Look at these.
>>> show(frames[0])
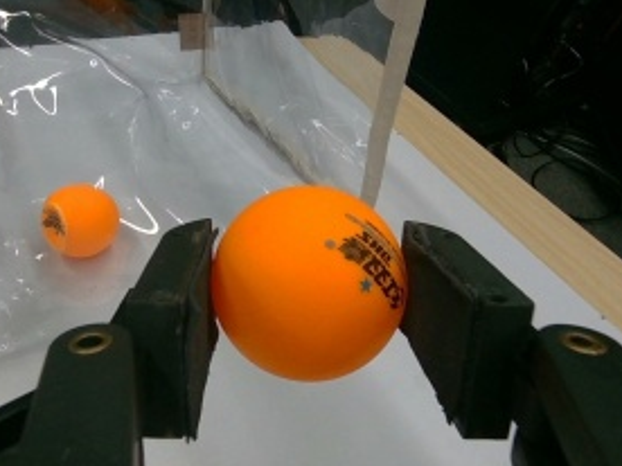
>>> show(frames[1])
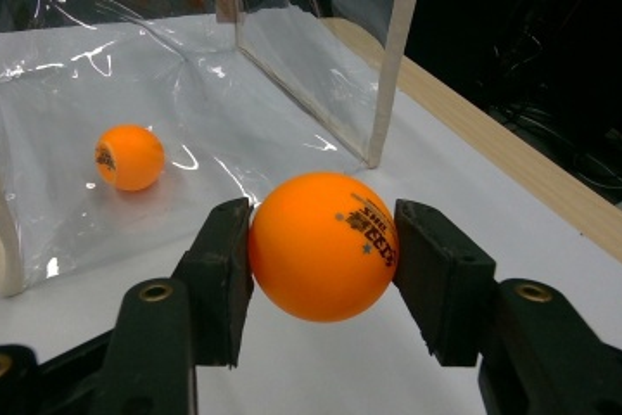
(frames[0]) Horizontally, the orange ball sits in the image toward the left.
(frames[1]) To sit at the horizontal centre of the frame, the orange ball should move right.
